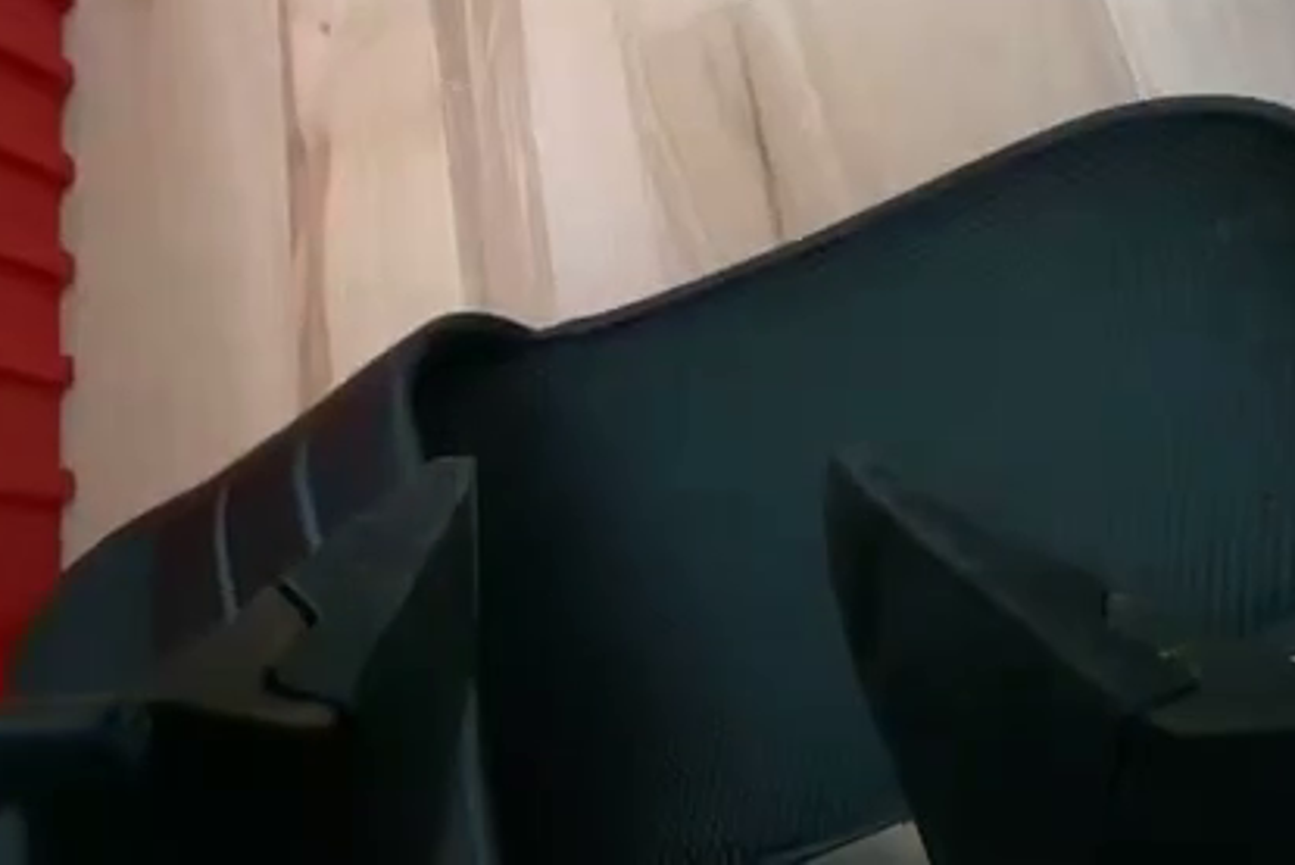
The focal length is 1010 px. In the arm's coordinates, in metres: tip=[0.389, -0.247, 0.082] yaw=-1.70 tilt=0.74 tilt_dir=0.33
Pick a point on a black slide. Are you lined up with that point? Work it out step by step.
Black slide: pixel (1159, 338)
Going straight down, the gripper lands at: (783, 542)
Offset right in the image ~ 0.064 m
Offset up in the image ~ 0.029 m
Image right, in the arm's axes = (cos(yaw), sin(yaw)) = (cos(-1.70), sin(-1.70)) = (-0.129, -0.992)
Image up, in the arm's axes = (-sin(yaw), cos(yaw)) = (0.992, -0.129)
Move = offset right * image right + offset up * image up = 0.064 * (-0.129, -0.992) + 0.029 * (0.992, -0.129) = (0.021, -0.067) m
Goal = tip + move = (0.389, -0.247) + (0.021, -0.067) = (0.410, -0.314) m
Length of the move = sqrt(0.021**2 + (-0.067)**2) = 0.070 m
Lined up (within 0.02 m)? 0.070 >= 0.02, so no
